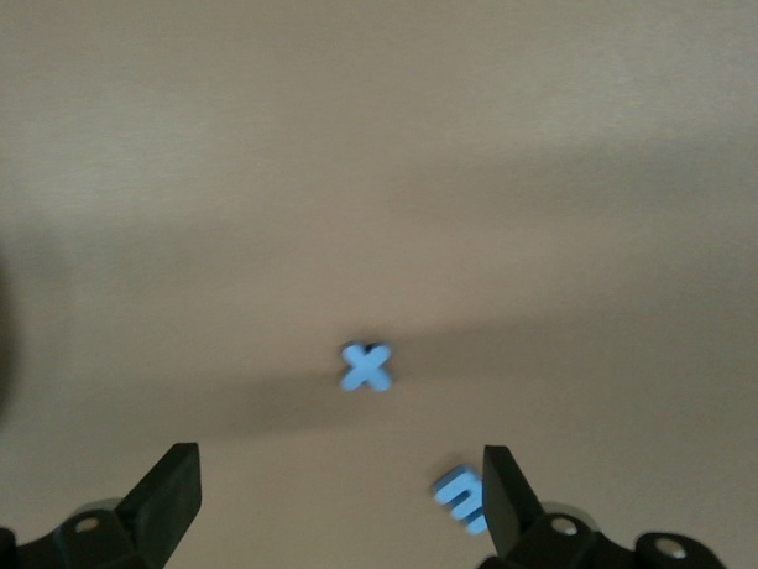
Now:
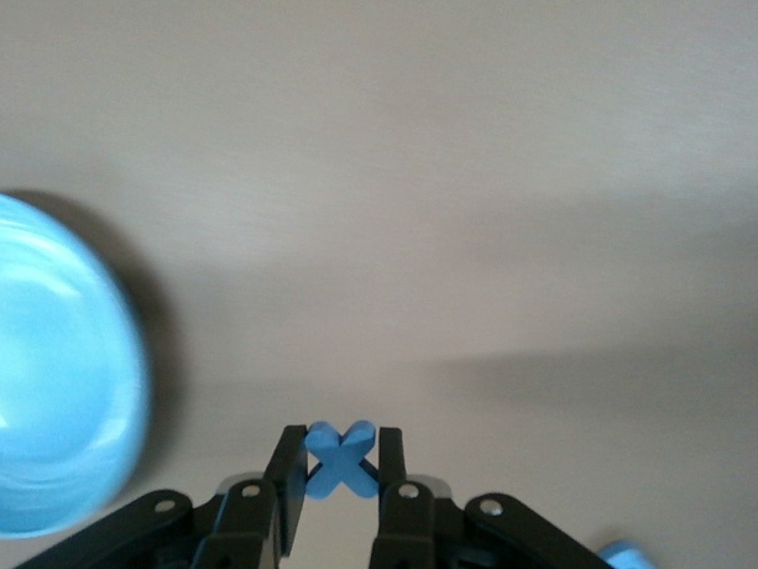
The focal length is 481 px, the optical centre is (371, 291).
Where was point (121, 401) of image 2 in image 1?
out of view
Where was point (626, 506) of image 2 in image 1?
[470, 433]
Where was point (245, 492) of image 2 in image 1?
on the gripper
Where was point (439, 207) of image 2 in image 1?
[281, 143]
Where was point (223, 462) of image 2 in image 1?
[72, 415]
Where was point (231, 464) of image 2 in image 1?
[82, 417]
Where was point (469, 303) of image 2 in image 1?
[315, 243]
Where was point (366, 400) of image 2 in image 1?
[218, 344]
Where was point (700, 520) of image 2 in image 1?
[533, 440]
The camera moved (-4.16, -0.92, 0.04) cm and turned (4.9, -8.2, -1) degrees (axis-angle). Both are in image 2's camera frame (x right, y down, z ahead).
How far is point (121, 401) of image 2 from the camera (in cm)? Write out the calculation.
In image 1: out of view, so can't triangulate
Depth by eye ≈ 26.2 cm
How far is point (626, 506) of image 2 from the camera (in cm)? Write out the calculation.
In image 1: (470, 433)
Lens distortion: small
With the camera's turn undone = (470, 433) rotated by (-4.9, 8.2, 1) degrees = (546, 489)
Parallax in x = 546 − 626 = -80 px
Pixels from centre = 546 − 371 = 175 px
Depth = (focal length × move right − pixels from centre × move ahead) / parallax = (481 × (-4.16) − 175 × 0.04) / (-80) = (-2000.96 − 7) / (-80) = -2007.96 / (-80) = 25.1 cm
